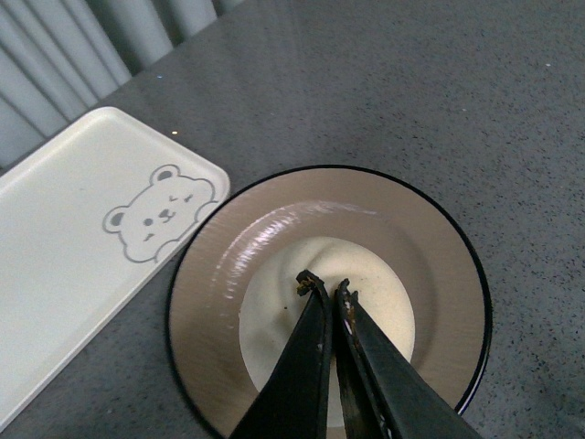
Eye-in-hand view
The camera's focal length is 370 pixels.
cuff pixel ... cuff not visible
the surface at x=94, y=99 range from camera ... 0.505 m
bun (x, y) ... x=270, y=315
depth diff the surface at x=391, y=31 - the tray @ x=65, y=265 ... 0.124 m
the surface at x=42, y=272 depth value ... 0.355 m
